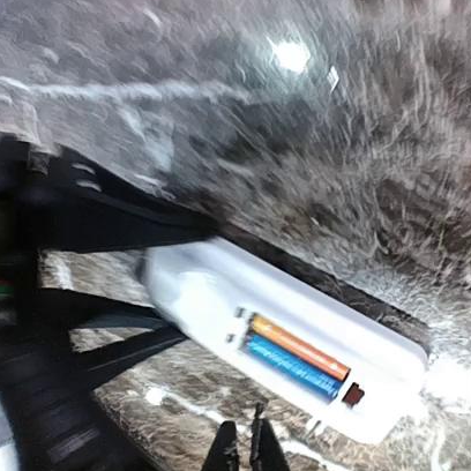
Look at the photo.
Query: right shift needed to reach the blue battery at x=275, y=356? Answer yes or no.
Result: Yes
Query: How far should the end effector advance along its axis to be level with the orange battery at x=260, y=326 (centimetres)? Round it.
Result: Roughly 6 cm
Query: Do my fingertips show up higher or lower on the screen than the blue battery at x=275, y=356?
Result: Lower
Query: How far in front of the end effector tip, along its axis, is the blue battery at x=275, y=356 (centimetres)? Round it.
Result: Roughly 6 cm
